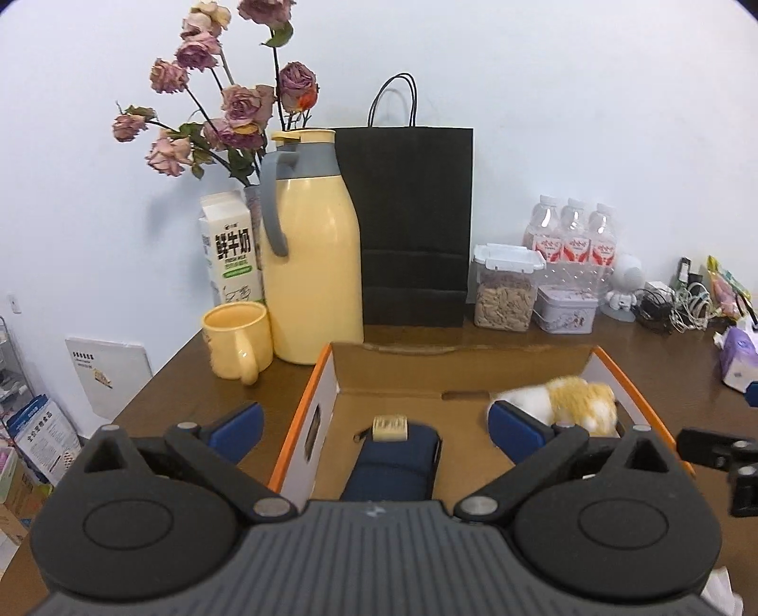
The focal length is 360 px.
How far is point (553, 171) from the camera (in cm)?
58.0
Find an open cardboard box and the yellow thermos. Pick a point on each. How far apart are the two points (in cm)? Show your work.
Open cardboard box: at (303, 412), depth ≈ 28.5 cm
Yellow thermos: at (310, 266), depth ≈ 43.6 cm
Gap in the image plane ≈ 14.6 cm
Depth gap = 43.6 − 28.5 = 15.1 cm
Total distance = √(gap in the image plane² + depth gap²) = √(14.6² + 15.1²) = 21.0 cm
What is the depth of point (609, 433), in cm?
26.4
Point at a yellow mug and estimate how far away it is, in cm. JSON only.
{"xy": [237, 341], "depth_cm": 41.1}
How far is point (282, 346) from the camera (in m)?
0.486
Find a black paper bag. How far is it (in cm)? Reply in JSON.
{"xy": [412, 228], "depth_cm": 54.9}
